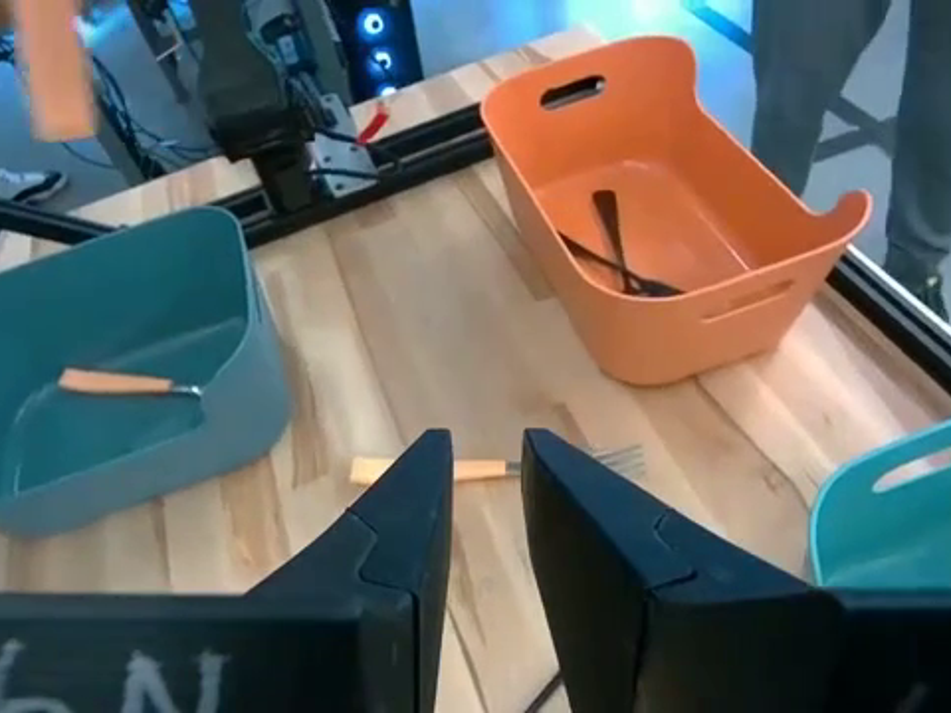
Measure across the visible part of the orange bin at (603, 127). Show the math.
Physical size ≈ 29.6 cm
Edge pixels: (499, 86), (788, 326)
Size in pixels = √((788 - 499)² + (326 - 86)²) = 376 px
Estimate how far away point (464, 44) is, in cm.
252.9
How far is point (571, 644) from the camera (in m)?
0.08
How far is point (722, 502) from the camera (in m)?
0.41
